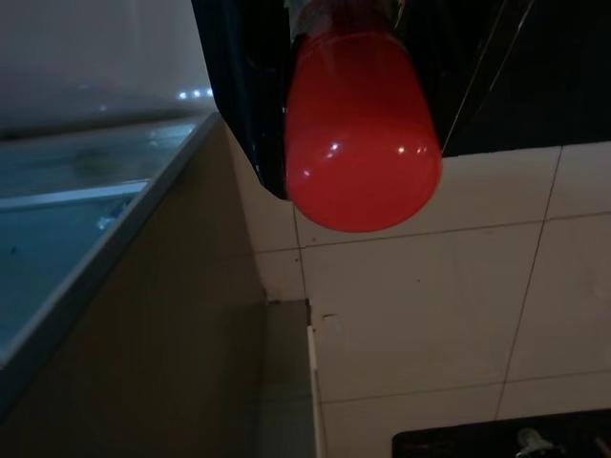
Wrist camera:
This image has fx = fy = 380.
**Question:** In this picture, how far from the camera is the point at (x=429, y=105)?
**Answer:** About 7.3 cm from the camera.

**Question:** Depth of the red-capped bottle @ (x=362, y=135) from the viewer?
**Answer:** Roughly 5.9 cm from the viewpoint.

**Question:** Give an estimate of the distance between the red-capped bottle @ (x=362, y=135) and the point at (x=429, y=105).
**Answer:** roughly 2.3 cm

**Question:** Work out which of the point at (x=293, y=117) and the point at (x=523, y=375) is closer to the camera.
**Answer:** I'd say the point at (x=293, y=117).

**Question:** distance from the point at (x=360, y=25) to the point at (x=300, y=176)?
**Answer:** roughly 3.1 cm

